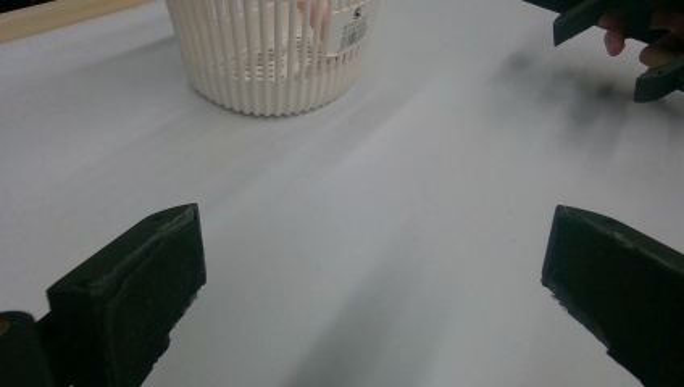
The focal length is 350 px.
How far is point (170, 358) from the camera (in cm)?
14.9
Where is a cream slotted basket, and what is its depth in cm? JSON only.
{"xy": [275, 55], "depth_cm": 21.2}
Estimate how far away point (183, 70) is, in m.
0.278
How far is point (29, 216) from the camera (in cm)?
18.3
